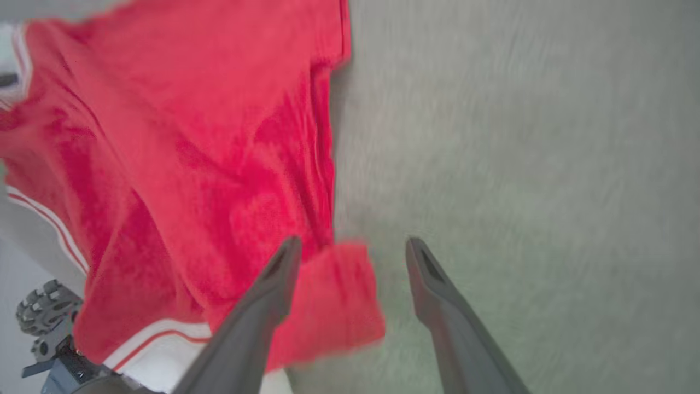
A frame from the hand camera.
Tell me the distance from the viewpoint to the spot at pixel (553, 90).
It's about 16.0 cm away.
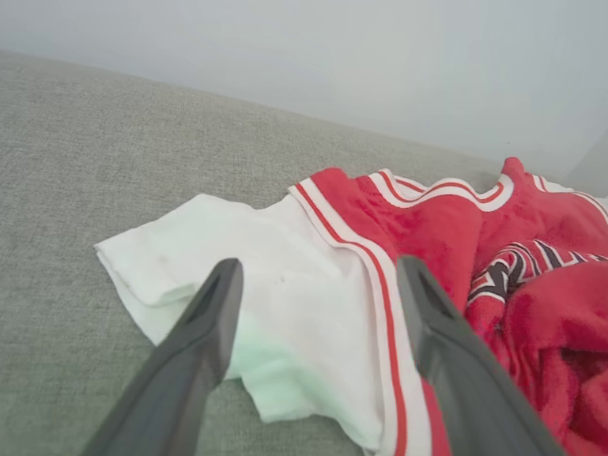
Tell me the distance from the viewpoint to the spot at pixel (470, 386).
It's about 6.7 cm away.
